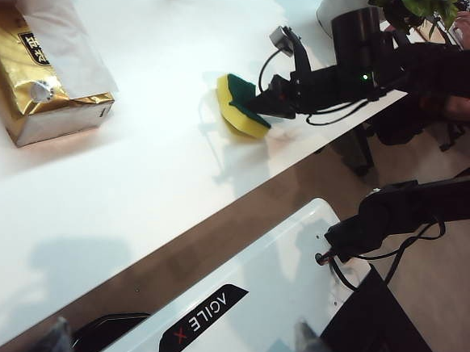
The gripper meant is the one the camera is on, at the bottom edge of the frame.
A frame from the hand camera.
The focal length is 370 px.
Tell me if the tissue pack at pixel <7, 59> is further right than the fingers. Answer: No.
